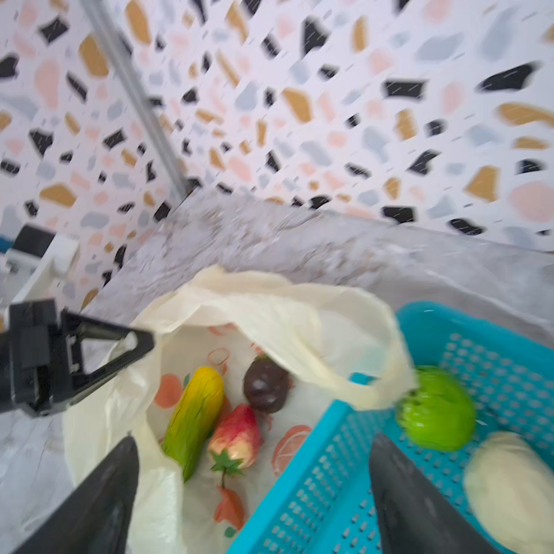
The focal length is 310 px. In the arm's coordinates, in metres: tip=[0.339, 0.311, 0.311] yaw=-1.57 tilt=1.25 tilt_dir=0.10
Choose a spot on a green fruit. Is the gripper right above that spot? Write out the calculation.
Green fruit: pixel (437, 407)
Where the gripper would land: (339, 546)
Offset right in the picture ≈ 0.114 m
Offset up in the picture ≈ 0.086 m
Picture right, in the arm's axes = (cos(yaw), sin(yaw)) = (cos(-1.57), sin(-1.57)) = (0.001, -1.000)
Picture up, in the arm's axes = (-sin(yaw), cos(yaw)) = (1.000, 0.001)
Move = offset right × picture right + offset up × picture up = 0.114 × (0.001, -1.000) + 0.086 × (1.000, 0.001) = (0.086, -0.114) m
Target = tip + move = (0.339, 0.311) + (0.086, -0.114) = (0.425, 0.197) m
Length of the move = √(0.086² + (-0.114)²) = 0.143 m
Lined up (within 0.02 m)? 0.143 ≥ 0.02, so no
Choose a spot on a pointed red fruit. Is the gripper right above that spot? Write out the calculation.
Pointed red fruit: pixel (234, 442)
Where the gripper would land: (339, 546)
Offset right in the picture ≈ -0.092 m
Offset up in the picture ≈ 0.082 m
Picture right, in the arm's axes = (cos(yaw), sin(yaw)) = (cos(-1.57), sin(-1.57)) = (0.001, -1.000)
Picture up, in the arm's axes = (-sin(yaw), cos(yaw)) = (1.000, 0.001)
Move = offset right × picture right + offset up × picture up = -0.092 × (0.001, -1.000) + 0.082 × (1.000, 0.001) = (0.082, 0.092) m
Target = tip + move = (0.339, 0.311) + (0.082, 0.092) = (0.421, 0.403) m
Length of the move = √(0.082² + 0.092²) = 0.123 m
Lined up (within 0.02 m)? 0.123 ≥ 0.02, so no
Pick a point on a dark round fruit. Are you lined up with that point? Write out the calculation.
Dark round fruit: pixel (267, 384)
Where the gripper would land: (339, 546)
Offset right in the picture ≈ -0.053 m
Offset up in the picture ≈ 0.138 m
Picture right, in the arm's axes = (cos(yaw), sin(yaw)) = (cos(-1.57), sin(-1.57)) = (0.001, -1.000)
Picture up, in the arm's axes = (-sin(yaw), cos(yaw)) = (1.000, 0.001)
Move = offset right × picture right + offset up × picture up = -0.053 × (0.001, -1.000) + 0.138 × (1.000, 0.001) = (0.138, 0.053) m
Target = tip + move = (0.339, 0.311) + (0.138, 0.053) = (0.477, 0.364) m
Length of the move = √(0.138² + 0.053²) = 0.148 m
Lined up (within 0.02 m)? 0.148 ≥ 0.02, so no
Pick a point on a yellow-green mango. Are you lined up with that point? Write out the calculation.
Yellow-green mango: pixel (195, 416)
Where the gripper would land: (339, 546)
Offset right in the picture ≈ -0.145 m
Offset up in the picture ≈ 0.115 m
Picture right, in the arm's axes = (cos(yaw), sin(yaw)) = (cos(-1.57), sin(-1.57)) = (0.001, -1.000)
Picture up, in the arm's axes = (-sin(yaw), cos(yaw)) = (1.000, 0.001)
Move = offset right × picture right + offset up × picture up = -0.145 × (0.001, -1.000) + 0.115 × (1.000, 0.001) = (0.115, 0.145) m
Target = tip + move = (0.339, 0.311) + (0.115, 0.145) = (0.454, 0.456) m
Length of the move = √(0.115² + 0.145²) = 0.185 m
Lined up (within 0.02 m)? 0.185 ≥ 0.02, so no
